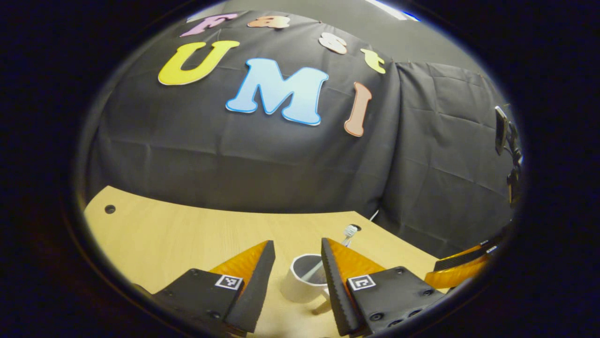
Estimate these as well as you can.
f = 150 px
Input: Assess if the spot at pixel <319, 229> is at a larger distance from the camera than the spot at pixel <282, 266>. Yes or no?
Output: Yes
Input: Figure out whether the spot at pixel <415, 149> or the spot at pixel <275, 63> is nearer the camera.
Output: The spot at pixel <275, 63>
Input: How far does the camera sit from the spot at pixel <176, 154>? (Unit: mm)
Output: 475 mm
Input: Along the viewing direction, how far away is the spot at pixel <241, 111>? (Unit: mm)
Output: 545 mm
Input: Tell me the distance from the camera to the spot at pixel <334, 259>. (Unit: mm)
Output: 95 mm
